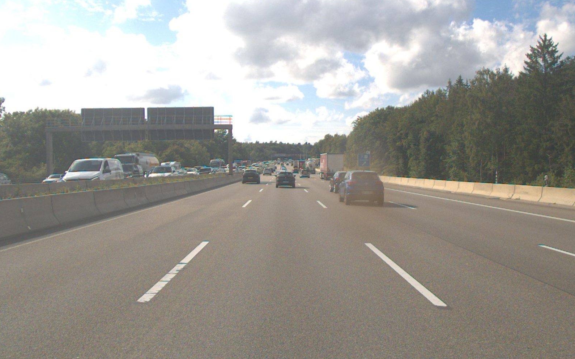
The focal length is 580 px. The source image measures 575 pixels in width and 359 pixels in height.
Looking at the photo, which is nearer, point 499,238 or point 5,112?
point 499,238

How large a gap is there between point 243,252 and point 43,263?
136 inches

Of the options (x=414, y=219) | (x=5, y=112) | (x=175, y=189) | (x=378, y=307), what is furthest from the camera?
(x=5, y=112)

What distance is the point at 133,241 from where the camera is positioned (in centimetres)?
1263

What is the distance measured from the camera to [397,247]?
39.1 ft

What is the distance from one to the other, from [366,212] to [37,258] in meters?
13.6

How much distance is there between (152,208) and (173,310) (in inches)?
670

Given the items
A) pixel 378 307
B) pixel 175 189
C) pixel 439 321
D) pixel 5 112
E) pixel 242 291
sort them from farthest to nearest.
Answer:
pixel 5 112 > pixel 175 189 > pixel 242 291 > pixel 378 307 > pixel 439 321

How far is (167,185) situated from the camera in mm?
30920

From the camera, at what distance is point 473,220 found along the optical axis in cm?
1854

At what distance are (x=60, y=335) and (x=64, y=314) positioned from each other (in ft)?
2.94

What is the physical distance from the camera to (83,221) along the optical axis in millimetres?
16928

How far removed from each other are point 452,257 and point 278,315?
16.7ft

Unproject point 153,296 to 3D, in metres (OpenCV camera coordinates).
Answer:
(-1.64, 1.36, 7.20)

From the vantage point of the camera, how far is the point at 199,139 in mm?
79809

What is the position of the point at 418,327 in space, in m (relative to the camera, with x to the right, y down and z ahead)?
(1.30, 1.40, 5.79)

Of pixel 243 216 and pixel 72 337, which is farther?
pixel 243 216

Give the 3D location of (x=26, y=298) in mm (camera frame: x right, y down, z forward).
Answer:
(-3121, 1359, 7063)

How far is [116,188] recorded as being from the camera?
72.4ft

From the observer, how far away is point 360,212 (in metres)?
21.8

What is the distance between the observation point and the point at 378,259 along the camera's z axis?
1028 centimetres

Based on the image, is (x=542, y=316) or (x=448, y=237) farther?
(x=448, y=237)

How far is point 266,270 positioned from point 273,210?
13.4 metres
